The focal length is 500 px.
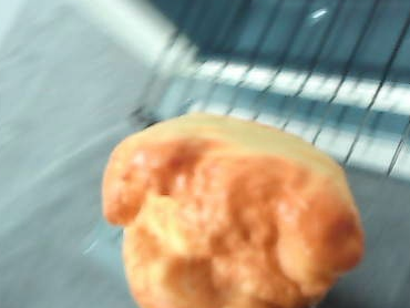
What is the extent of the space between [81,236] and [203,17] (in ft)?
0.776

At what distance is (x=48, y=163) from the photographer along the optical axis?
0.576 meters

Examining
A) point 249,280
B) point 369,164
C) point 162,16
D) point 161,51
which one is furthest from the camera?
point 161,51

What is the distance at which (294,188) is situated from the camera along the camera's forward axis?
0.271 feet

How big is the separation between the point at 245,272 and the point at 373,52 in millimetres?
297

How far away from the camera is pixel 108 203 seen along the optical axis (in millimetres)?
90

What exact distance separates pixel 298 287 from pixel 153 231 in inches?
1.02

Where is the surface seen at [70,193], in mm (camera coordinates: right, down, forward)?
(-140, 41, 525)

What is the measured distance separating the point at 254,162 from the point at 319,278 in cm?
2.2

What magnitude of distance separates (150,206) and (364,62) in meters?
0.292

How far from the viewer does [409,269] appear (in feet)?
0.929

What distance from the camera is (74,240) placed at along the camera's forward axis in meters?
0.487

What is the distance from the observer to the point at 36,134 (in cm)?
62.0

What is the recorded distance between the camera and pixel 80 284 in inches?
17.87

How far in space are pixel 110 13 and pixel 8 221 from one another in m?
0.309

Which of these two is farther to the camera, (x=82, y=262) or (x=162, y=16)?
(x=82, y=262)

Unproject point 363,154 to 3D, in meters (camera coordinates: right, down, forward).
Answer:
(0.106, 0.000, 0.332)

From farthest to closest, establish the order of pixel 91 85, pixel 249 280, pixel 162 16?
pixel 91 85 → pixel 162 16 → pixel 249 280

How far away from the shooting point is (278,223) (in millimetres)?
81

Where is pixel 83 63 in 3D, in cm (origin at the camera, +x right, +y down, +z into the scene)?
(-14.8, -11.1, 62.5)

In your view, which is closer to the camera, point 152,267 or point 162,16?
point 152,267

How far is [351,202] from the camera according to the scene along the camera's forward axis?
0.088 meters

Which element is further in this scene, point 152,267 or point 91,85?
point 91,85
